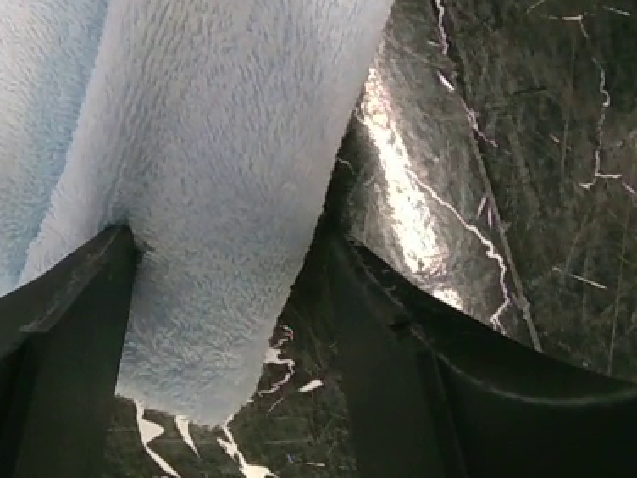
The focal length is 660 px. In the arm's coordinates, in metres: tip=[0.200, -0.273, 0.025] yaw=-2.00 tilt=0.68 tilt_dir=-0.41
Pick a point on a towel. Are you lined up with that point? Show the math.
Towel: at (21, 2)
Going straight down, the gripper lands at: (227, 254)
Offset right in the picture ≈ -0.046 m
Offset up in the picture ≈ 0.054 m
Picture right, in the arm's axes = (cos(yaw), sin(yaw)) = (cos(-2.00), sin(-2.00)) = (-0.416, -0.909)
Picture up, in the arm's axes = (-sin(yaw), cos(yaw)) = (0.909, -0.416)
Move = offset right × picture right + offset up × picture up = -0.046 × (-0.416, -0.909) + 0.054 × (0.909, -0.416) = (0.068, 0.019) m
Target = tip + move = (0.200, -0.273) + (0.068, 0.019) = (0.268, -0.254) m
Distance to move = √(0.068² + 0.019²) = 0.071 m
Lined up (within 0.02 m)? 0.071 ≥ 0.02, so no
